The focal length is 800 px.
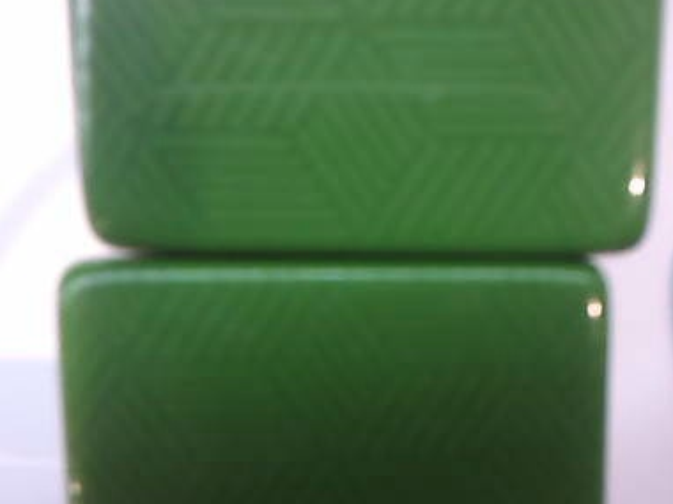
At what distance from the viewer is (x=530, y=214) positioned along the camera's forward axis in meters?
0.060

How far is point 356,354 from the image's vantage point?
63 millimetres

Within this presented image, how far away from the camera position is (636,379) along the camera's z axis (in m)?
0.105

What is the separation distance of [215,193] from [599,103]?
0.029m

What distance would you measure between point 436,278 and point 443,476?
0.053 feet

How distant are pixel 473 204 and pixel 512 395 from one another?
0.051 ft

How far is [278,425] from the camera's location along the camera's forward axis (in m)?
0.064

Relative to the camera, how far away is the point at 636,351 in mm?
104

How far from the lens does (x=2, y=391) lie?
112mm

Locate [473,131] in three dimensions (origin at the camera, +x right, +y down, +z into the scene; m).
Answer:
(0.010, -0.009, 0.060)

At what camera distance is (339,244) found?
6.2 cm

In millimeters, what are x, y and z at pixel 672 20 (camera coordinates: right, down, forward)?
(42, -29, 101)

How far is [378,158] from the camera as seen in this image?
0.061m

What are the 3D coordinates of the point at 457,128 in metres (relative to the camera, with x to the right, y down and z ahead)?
(0.009, -0.009, 0.060)

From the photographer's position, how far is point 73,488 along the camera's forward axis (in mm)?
66

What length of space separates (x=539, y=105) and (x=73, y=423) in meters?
0.044

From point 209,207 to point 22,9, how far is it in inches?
2.37

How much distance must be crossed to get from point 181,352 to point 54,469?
0.196 feet
